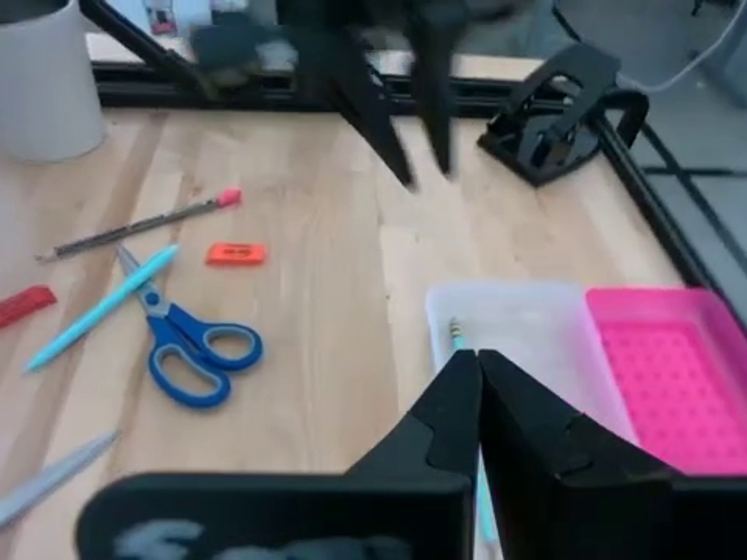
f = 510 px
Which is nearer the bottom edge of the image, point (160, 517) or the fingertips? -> point (160, 517)
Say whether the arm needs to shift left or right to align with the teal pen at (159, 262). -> left
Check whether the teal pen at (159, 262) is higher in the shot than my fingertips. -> yes
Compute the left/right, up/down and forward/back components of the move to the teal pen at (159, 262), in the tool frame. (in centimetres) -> 23.7 centimeters to the left, then 7.7 centimeters down, then 30.8 centimeters forward
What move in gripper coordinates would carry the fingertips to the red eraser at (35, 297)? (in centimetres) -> 31.9 centimeters to the left, then 9.3 centimeters down, then 26.7 centimeters forward
